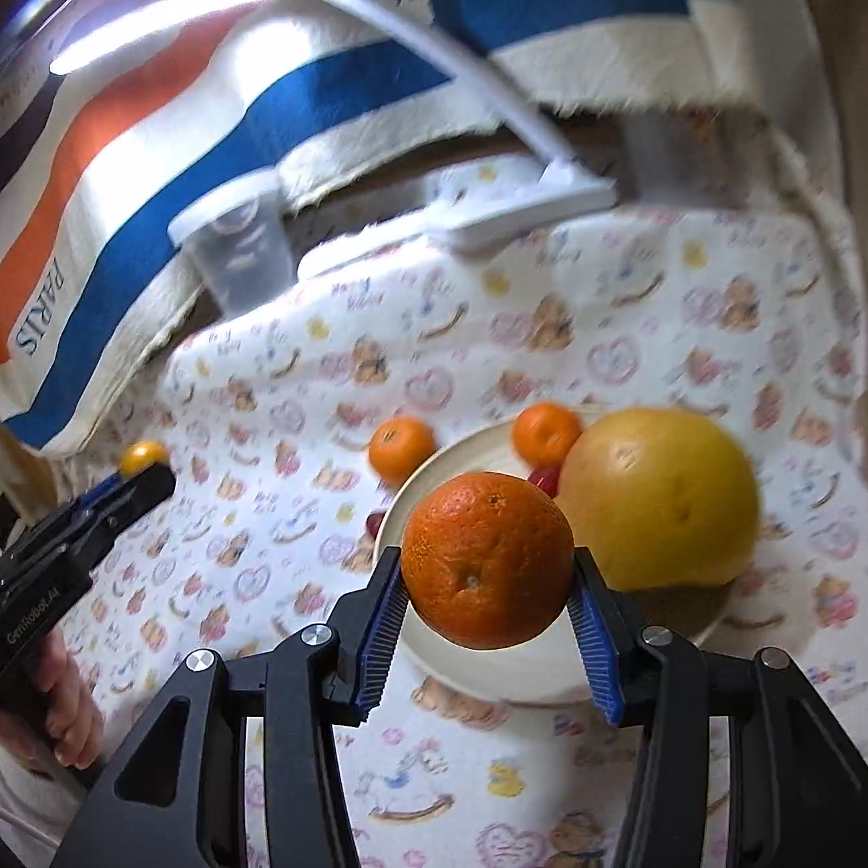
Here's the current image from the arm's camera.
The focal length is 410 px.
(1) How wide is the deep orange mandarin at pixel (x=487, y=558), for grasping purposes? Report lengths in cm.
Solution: 4.5 centimetres
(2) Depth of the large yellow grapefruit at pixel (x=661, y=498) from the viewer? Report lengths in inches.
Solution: 5.2 inches
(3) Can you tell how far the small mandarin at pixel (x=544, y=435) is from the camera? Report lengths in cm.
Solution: 24.3 centimetres
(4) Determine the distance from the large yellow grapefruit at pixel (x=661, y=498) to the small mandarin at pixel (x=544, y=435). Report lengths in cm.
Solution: 11.8 centimetres
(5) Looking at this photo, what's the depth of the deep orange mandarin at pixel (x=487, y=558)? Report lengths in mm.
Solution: 96 millimetres
